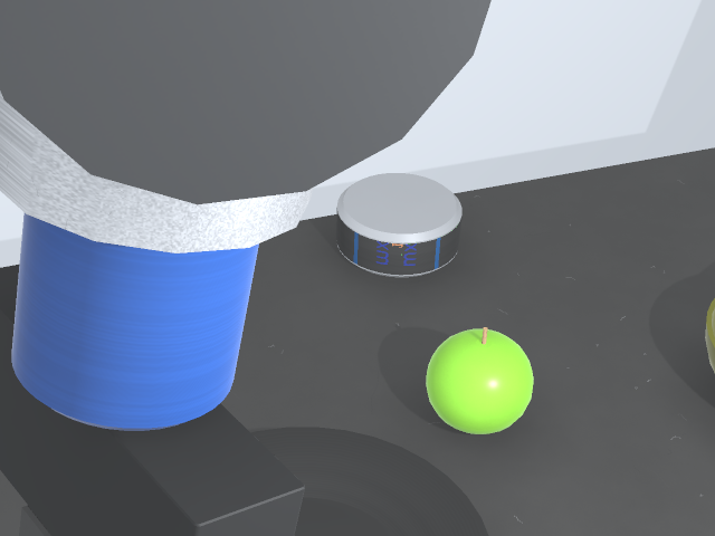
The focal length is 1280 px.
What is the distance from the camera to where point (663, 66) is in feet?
4.258

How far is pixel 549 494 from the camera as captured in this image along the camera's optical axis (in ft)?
2.279

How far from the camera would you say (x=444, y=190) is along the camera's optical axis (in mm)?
880

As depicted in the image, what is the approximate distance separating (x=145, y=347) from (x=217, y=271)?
0.078 ft

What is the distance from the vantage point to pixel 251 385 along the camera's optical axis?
2.496 ft

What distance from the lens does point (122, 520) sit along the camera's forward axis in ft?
1.004

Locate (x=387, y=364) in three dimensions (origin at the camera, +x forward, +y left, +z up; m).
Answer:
(0.781, -0.018, -0.059)

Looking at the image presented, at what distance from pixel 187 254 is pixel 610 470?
48.0 centimetres

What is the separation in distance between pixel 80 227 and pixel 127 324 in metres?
0.030

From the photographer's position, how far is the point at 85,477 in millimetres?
317

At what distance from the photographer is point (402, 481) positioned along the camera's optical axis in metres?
0.681

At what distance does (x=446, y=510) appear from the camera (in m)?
0.663

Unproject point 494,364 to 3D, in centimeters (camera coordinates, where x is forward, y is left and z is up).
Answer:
(70.0, -7.5, -5.3)

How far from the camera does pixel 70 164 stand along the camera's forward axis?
26.0cm

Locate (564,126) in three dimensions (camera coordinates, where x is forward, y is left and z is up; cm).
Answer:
(129.7, -21.1, 14.4)
